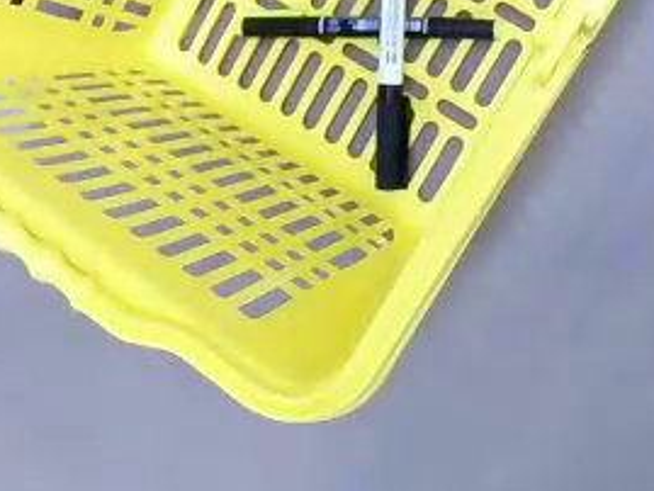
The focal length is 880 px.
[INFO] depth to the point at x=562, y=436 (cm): 41
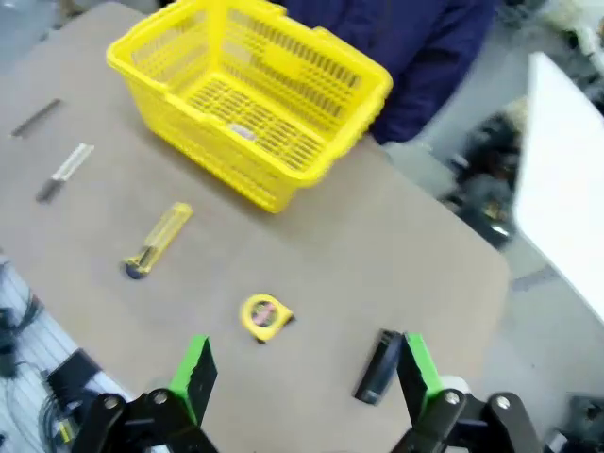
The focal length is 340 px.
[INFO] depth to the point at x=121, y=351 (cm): 43
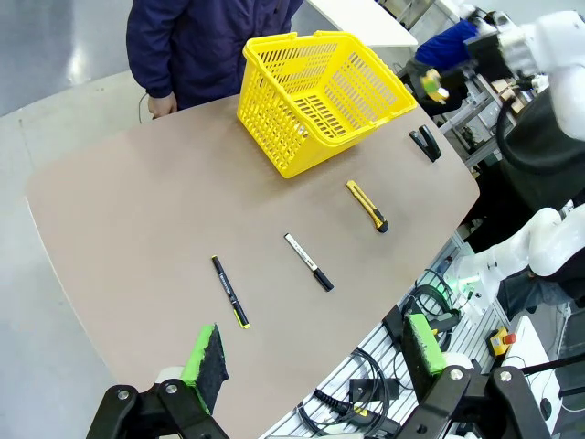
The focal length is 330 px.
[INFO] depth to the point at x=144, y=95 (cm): 166
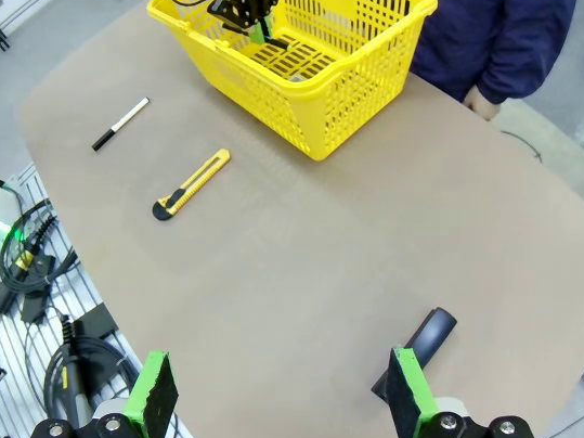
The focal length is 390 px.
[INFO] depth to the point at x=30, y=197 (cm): 83
